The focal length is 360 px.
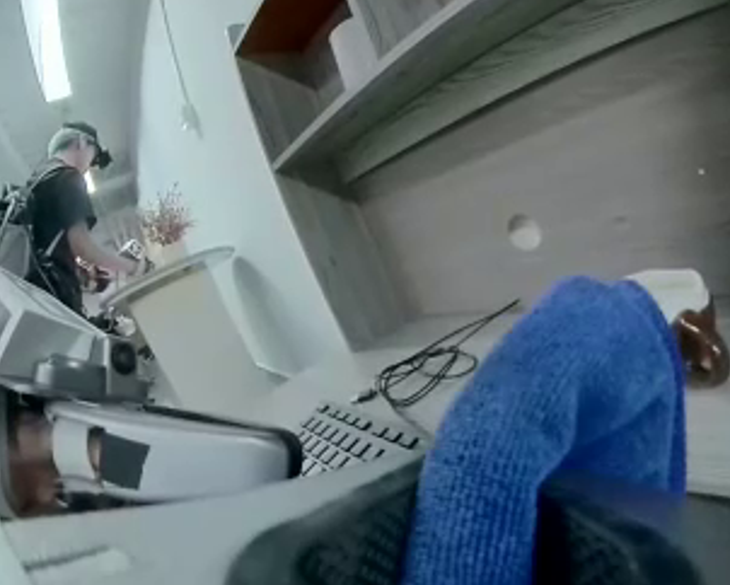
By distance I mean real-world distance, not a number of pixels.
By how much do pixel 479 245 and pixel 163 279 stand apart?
0.982 meters

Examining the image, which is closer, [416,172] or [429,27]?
[429,27]

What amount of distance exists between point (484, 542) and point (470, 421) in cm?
2.7

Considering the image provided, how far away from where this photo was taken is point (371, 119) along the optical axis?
1.615 feet

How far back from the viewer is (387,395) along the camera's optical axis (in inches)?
16.95

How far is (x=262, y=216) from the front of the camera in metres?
1.244

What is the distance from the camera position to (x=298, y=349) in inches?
60.47

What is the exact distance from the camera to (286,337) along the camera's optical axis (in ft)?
5.217

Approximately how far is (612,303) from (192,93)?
1736mm

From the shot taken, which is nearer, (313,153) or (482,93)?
(482,93)

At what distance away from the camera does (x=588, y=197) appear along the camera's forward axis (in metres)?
0.345

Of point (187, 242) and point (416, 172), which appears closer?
point (416, 172)

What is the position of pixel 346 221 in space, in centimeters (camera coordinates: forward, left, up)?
(66.5, 3.5, 12.8)

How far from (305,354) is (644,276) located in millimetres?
1346

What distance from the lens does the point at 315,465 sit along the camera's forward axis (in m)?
0.338

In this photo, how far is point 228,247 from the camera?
4.663 ft

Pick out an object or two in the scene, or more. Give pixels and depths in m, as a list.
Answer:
- blue cloth (535,455): 0.071 m

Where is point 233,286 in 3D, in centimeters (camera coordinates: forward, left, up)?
(193.3, 68.2, 2.8)
